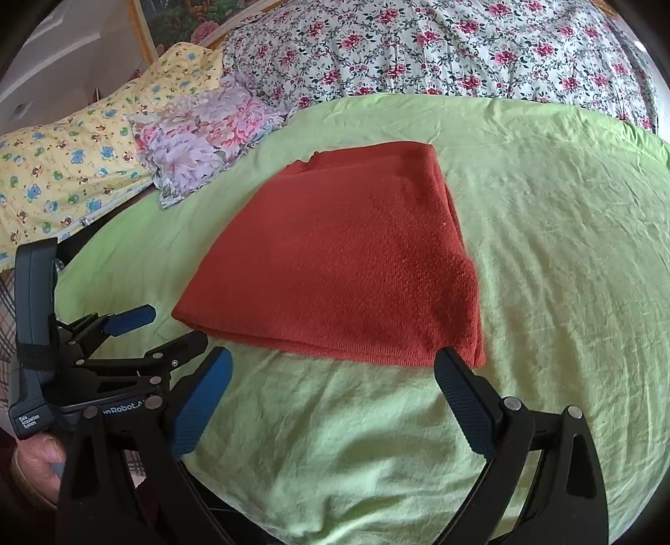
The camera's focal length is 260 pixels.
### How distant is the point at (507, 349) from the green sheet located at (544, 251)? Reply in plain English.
Straight-line distance, the green sheet located at (544, 251) to the point at (507, 349): 4.2 inches.

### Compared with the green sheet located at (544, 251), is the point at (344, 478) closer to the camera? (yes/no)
yes

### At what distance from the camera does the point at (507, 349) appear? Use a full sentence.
The z-distance from the camera to the point at (507, 349) is 5.5 inches.

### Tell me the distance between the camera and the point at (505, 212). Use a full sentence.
In this image, the depth of the point at (505, 212) is roughly 8.8 inches.

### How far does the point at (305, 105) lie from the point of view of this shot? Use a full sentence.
As far as I can tell, the point at (305, 105) is 22.9 inches from the camera.

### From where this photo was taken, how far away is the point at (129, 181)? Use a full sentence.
The estimated depth of the point at (129, 181) from the camera is 16.2 inches.

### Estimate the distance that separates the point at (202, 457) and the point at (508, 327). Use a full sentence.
The point at (508, 327) lies at a distance from the point at (202, 457) of about 9.5 inches.

